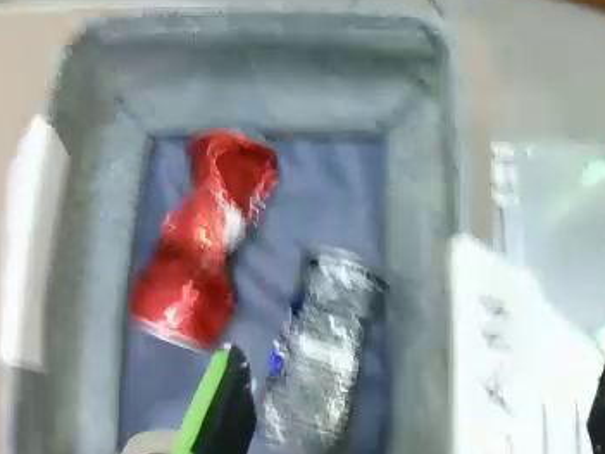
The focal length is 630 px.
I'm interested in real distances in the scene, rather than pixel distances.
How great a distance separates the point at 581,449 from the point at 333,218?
0.304 meters

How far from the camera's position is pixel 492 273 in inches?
10.95

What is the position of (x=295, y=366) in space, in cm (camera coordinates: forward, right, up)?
(32.5, -0.4, -7.4)

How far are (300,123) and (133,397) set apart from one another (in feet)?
0.662

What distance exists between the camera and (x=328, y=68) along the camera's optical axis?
0.365 meters

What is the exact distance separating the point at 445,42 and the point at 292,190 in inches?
5.49

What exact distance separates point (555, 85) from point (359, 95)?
112.3cm

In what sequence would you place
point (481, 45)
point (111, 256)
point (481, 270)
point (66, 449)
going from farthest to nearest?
point (481, 45), point (111, 256), point (66, 449), point (481, 270)

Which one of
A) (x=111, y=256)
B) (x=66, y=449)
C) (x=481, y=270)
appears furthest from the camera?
(x=111, y=256)

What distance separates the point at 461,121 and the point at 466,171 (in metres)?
0.027

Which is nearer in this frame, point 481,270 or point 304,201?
point 481,270

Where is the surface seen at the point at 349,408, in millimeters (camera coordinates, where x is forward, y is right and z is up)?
(357, 26, -107)

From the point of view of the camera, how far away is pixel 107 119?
384 mm

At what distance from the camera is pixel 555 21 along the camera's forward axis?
1.389 meters

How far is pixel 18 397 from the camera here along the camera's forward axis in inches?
11.03

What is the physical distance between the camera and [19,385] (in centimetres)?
28.1

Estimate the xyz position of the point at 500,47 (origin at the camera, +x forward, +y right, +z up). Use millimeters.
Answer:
(1369, 458, 422)

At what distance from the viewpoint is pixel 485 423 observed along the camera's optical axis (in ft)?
0.853

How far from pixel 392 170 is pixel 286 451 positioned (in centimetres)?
18.4

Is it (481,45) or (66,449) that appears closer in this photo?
(66,449)

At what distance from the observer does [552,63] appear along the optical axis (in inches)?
53.22

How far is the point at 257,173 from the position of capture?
0.372 meters

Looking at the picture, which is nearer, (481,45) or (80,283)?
(80,283)
